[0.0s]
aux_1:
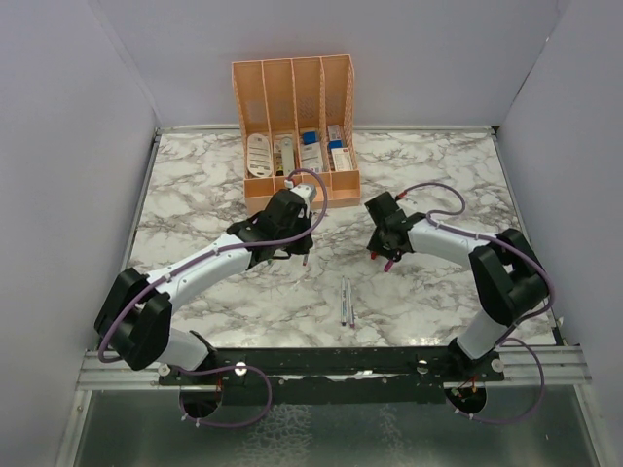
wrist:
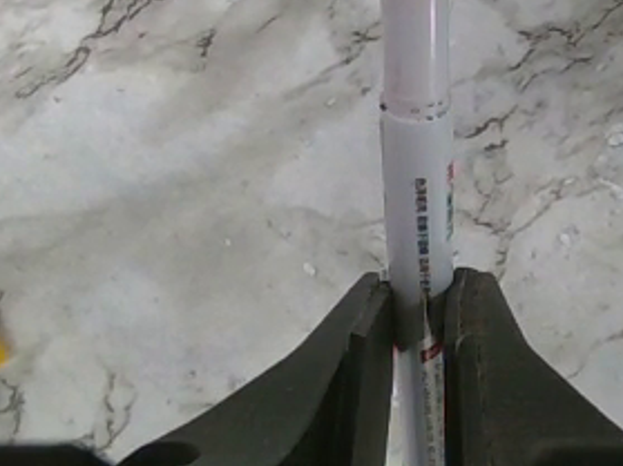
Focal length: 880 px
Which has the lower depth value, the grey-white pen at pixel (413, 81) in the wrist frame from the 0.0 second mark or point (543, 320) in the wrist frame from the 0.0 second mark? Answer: grey-white pen at pixel (413, 81) in the wrist frame from the 0.0 second mark
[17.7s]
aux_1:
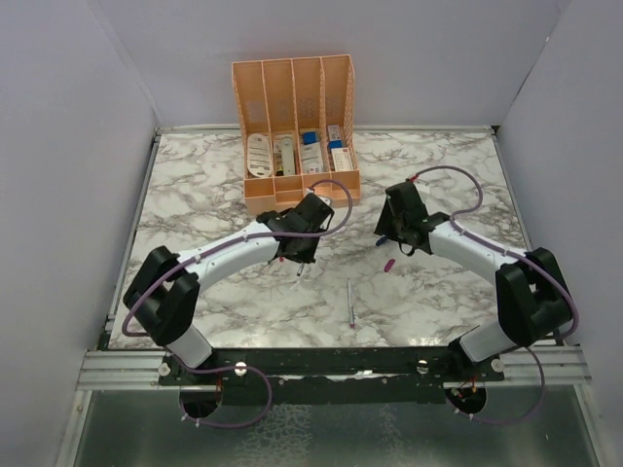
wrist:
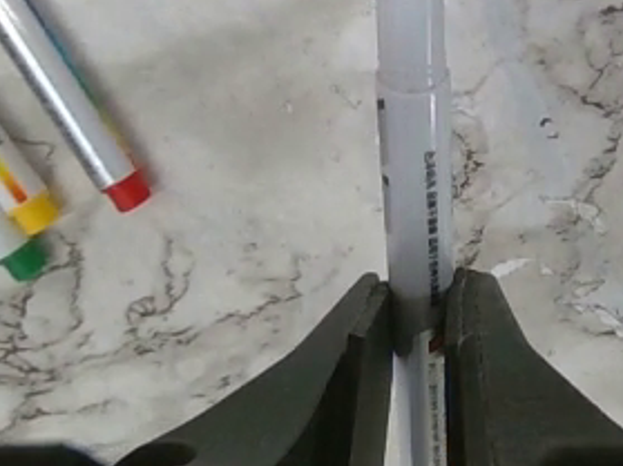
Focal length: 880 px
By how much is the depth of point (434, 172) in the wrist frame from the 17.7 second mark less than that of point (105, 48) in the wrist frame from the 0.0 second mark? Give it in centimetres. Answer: 11.4
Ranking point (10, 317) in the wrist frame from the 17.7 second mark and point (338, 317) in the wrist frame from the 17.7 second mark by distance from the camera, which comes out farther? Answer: point (10, 317) in the wrist frame from the 17.7 second mark
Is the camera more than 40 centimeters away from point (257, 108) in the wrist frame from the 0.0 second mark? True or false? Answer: false
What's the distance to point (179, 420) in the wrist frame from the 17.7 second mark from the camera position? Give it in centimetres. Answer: 25.1
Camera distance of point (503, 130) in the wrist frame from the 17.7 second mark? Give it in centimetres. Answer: 20.6
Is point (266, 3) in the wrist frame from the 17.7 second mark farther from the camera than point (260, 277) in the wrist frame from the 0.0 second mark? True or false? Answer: false
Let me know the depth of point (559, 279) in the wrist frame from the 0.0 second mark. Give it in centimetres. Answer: 25.7
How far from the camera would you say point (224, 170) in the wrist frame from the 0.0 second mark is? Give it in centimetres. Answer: 24.2
